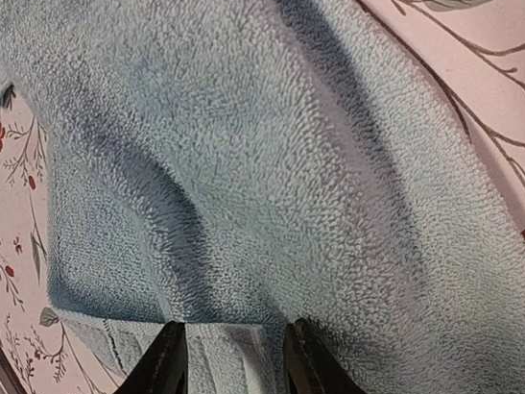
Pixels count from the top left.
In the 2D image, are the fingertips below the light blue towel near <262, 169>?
Yes.

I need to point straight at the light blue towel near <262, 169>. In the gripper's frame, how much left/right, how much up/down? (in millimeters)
The gripper should go 7 mm right and 49 mm up.

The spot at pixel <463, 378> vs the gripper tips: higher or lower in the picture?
The spot at pixel <463, 378> is lower in the picture.

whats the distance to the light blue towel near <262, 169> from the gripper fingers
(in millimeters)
I'd put it at 52 mm.

